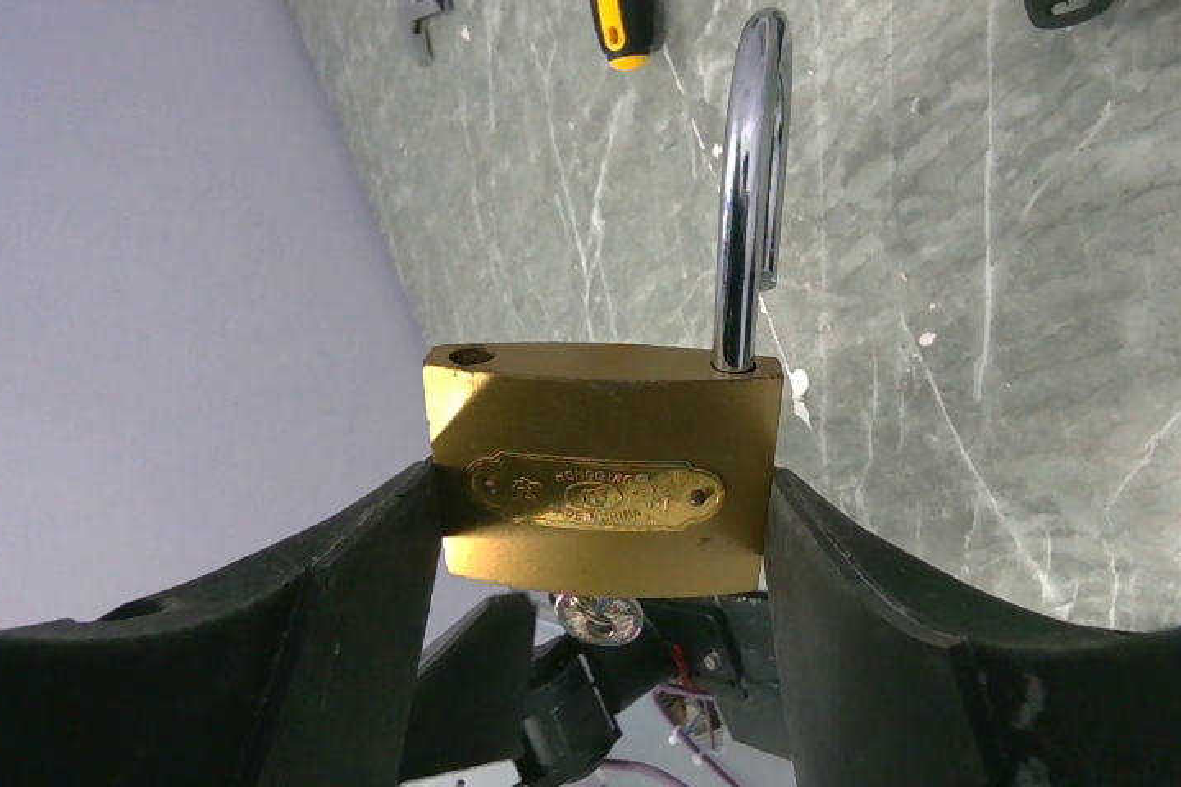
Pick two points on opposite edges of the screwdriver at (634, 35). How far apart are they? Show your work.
Real span ≈ 3.0 cm
Endpoints: (597, 35), (656, 35)
Span in pixels = 656 - 597 = 59 px
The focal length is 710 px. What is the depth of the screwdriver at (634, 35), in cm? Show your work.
Distance from the camera = focal length * real span / span in pixels = 710 * 3.0 / 59 = 36.1 cm
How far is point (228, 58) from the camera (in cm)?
75.6
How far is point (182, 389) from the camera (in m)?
0.683
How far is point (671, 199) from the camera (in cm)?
40.2
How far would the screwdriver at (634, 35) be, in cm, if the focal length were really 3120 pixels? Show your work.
Distance from the camera = focal length * real span / span in pixels = 3120 * 3.0 / 59 = 158.6 cm
